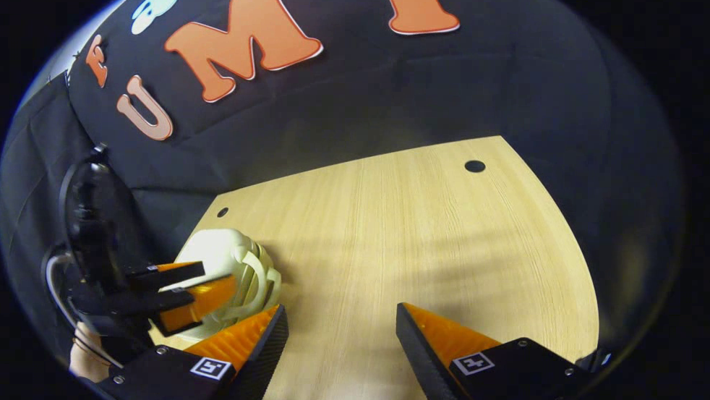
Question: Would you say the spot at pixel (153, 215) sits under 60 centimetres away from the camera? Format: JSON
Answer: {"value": false}

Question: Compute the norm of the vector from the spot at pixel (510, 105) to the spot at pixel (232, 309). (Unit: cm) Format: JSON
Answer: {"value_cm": 80.7}

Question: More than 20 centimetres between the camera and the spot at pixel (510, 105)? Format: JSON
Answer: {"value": true}

